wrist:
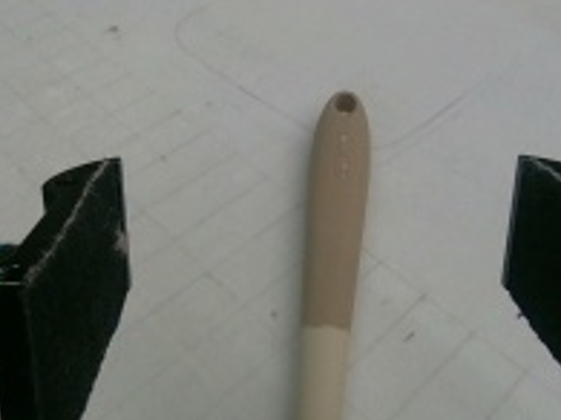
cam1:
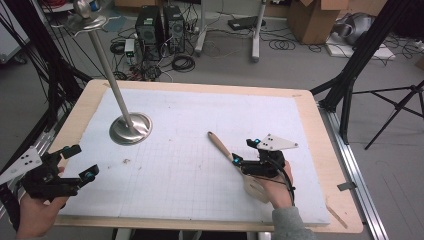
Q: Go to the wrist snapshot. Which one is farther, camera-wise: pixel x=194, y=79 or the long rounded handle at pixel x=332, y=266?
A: pixel x=194, y=79
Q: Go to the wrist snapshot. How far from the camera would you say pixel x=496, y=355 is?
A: 7.9 in
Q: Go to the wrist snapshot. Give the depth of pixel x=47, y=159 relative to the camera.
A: 10.1 in
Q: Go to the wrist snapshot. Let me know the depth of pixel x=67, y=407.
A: 2.9 in
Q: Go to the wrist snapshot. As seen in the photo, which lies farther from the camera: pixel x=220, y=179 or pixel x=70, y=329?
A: pixel x=220, y=179
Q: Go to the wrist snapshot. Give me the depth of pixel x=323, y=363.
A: 7.6 in
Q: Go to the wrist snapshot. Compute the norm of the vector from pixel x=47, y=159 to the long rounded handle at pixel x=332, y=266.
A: 5.1 in
